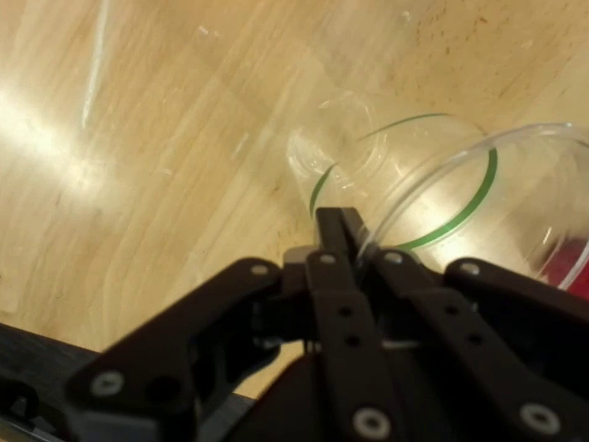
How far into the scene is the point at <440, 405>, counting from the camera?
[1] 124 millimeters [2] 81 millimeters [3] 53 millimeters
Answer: [2] 81 millimeters
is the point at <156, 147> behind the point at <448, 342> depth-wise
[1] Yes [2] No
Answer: [1] Yes
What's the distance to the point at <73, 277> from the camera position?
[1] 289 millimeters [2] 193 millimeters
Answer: [1] 289 millimeters
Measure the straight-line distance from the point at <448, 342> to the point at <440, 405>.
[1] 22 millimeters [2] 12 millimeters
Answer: [2] 12 millimeters
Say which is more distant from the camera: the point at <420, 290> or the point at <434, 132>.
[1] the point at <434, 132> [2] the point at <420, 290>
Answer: [1] the point at <434, 132>
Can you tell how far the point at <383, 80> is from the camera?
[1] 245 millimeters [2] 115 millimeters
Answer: [1] 245 millimeters
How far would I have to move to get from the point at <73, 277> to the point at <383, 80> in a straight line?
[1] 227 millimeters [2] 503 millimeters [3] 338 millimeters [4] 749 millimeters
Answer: [1] 227 millimeters
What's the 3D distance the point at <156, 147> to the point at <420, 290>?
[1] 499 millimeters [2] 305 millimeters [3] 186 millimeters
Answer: [3] 186 millimeters
